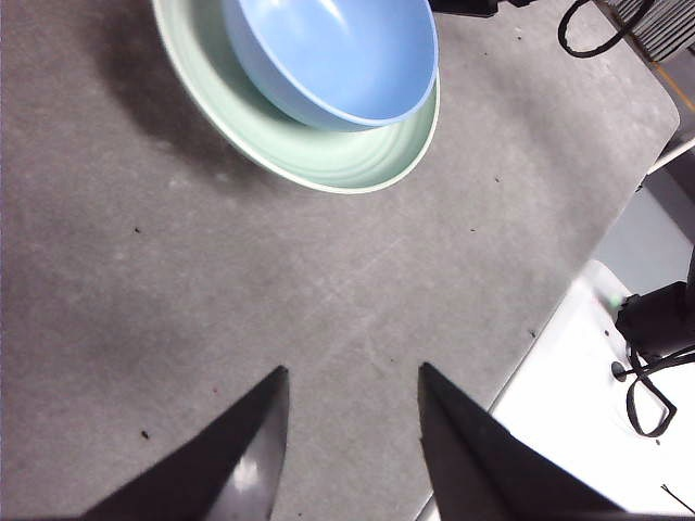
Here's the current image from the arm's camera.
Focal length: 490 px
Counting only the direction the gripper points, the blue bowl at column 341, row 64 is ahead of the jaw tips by 30.3 cm.
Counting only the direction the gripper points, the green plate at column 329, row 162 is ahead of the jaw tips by 25.8 cm.
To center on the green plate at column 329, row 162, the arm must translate left.
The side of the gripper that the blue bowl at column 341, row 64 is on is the left.
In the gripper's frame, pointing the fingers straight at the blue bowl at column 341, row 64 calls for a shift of 1.2 cm to the left and 8.0 cm up.
